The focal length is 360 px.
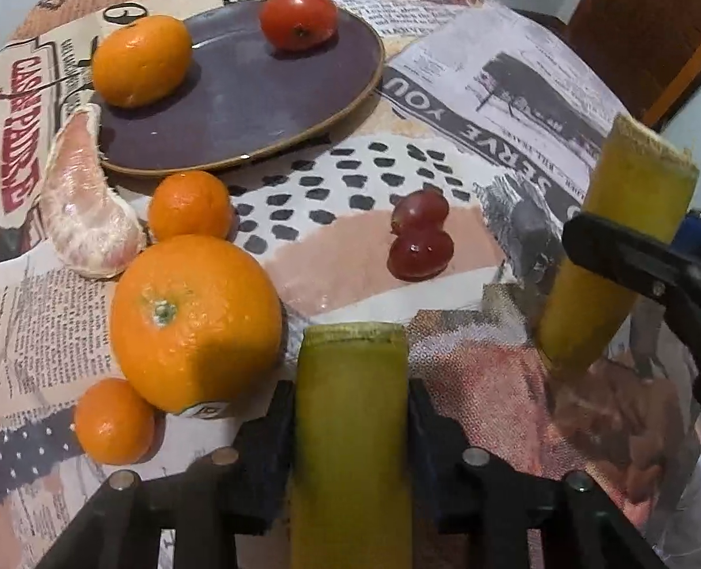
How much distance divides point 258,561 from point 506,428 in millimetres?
109

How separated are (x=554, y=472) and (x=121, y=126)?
29.2 centimetres

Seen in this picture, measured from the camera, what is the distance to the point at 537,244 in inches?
6.67

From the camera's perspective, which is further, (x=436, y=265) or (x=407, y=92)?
(x=407, y=92)

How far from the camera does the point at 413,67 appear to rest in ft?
0.693

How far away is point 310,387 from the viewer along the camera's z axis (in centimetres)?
9.9

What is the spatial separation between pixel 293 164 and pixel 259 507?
151mm

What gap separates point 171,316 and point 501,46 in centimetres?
32.0

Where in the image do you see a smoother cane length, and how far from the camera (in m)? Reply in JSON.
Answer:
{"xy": [351, 493], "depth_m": 0.083}

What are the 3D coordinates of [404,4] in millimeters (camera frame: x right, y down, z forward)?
(49, -259, 248)

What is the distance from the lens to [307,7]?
0.543 ft

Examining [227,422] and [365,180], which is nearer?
[227,422]

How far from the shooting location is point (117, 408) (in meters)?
0.098

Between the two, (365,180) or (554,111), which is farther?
(554,111)

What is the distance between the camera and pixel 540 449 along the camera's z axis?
0.120m

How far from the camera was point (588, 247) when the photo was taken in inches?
3.82

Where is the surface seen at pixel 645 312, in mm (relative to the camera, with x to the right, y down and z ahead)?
(187, 15, 165)

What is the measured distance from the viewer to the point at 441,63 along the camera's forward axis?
0.216 m
